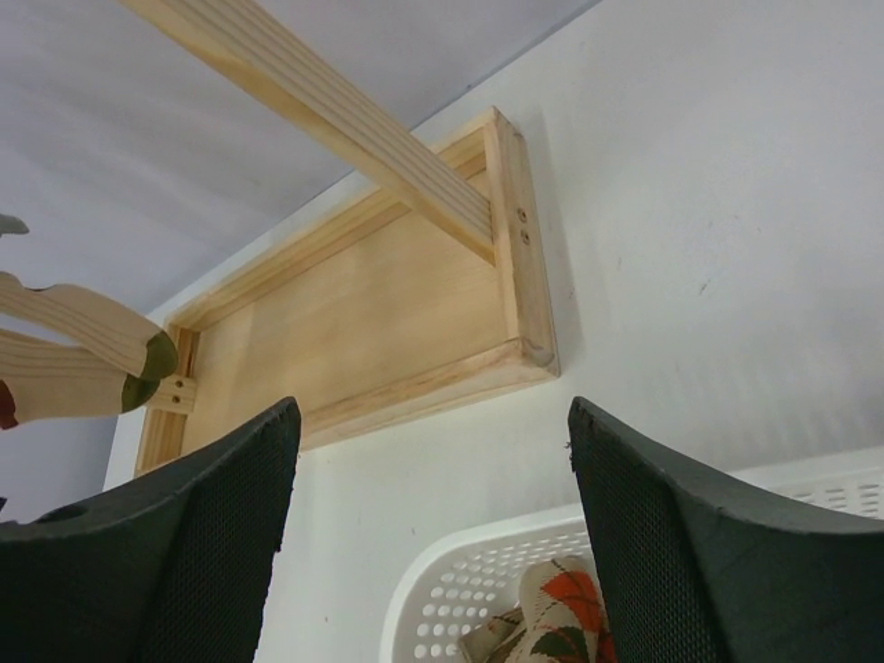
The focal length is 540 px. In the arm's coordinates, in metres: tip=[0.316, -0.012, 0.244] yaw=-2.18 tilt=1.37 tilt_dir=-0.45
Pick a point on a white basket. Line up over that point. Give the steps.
White basket: pixel (464, 576)
Spot straight below the gripper: (687, 502)
Gap right in the picture ≈ -0.125 m
Gap up in the picture ≈ -0.038 m
Picture right, in the arm's axes = (cos(yaw), sin(yaw)) = (cos(-2.18), sin(-2.18)) = (-0.572, -0.820)
Picture up, in the arm's axes = (-sin(yaw), cos(yaw)) = (0.820, -0.572)
Move = gap right * picture right + gap up * picture up = -0.125 * (-0.572, -0.820) + (-0.038) * (0.820, -0.572) = (0.040, 0.124) m
New position = tip + move = (0.316, -0.012) + (0.040, 0.124) = (0.356, 0.112) m
Distance to move = sqrt(0.040^2 + 0.124^2) = 0.130 m
Lined up already (within 0.02 m)? 0.130 >= 0.02, so no
